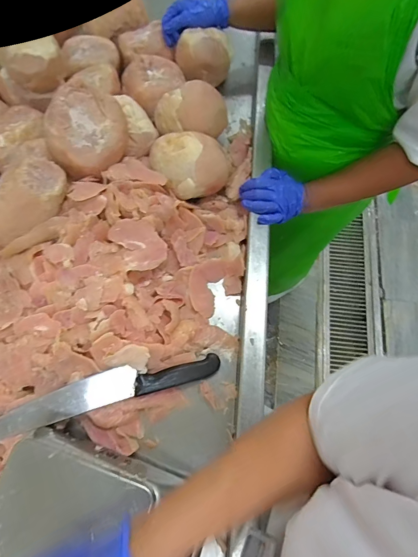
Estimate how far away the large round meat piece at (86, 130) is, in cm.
59.6
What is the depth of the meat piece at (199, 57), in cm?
73.3
